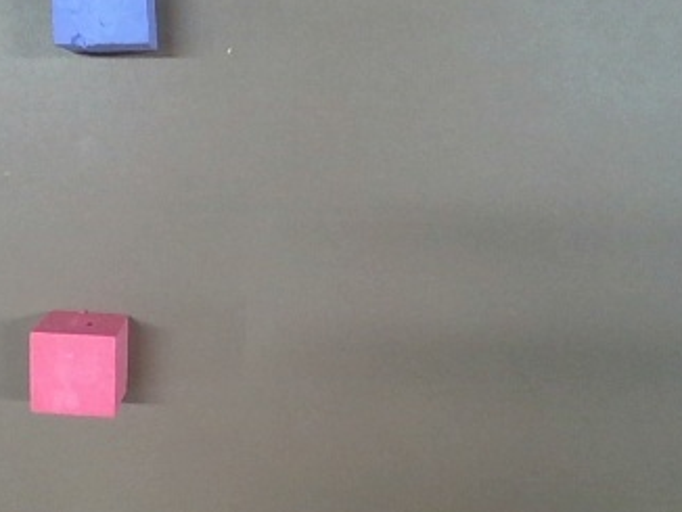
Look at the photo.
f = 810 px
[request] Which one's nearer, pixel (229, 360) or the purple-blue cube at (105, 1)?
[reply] That would be the purple-blue cube at (105, 1).
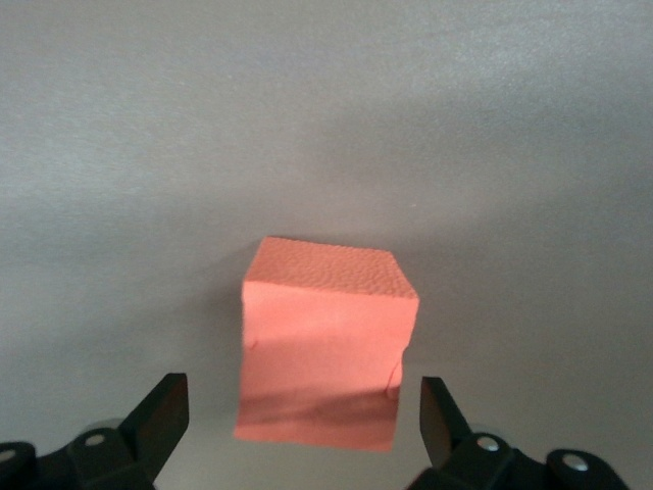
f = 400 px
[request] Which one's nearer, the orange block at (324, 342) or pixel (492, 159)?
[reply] That would be the orange block at (324, 342).
